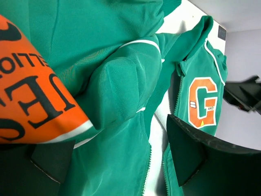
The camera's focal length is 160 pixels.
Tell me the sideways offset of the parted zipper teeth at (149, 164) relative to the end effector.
right 39 mm
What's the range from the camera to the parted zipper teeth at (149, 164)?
around 251 mm
